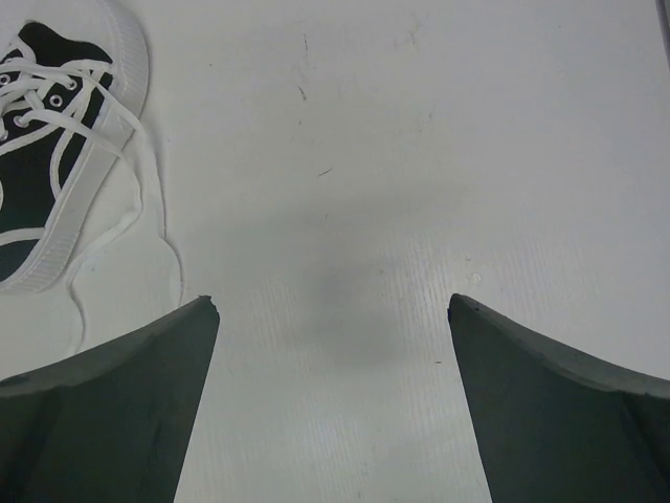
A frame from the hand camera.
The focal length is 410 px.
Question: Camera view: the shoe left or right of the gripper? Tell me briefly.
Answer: Should be left.

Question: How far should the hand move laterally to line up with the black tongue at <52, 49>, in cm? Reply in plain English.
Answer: 21.7 cm to the left to line up with the black tongue at <52, 49>.

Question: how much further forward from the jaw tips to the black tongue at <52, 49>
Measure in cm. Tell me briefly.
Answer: Approximately 23.9 cm.

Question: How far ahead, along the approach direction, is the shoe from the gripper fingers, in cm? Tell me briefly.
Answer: Close to 21.4 cm.

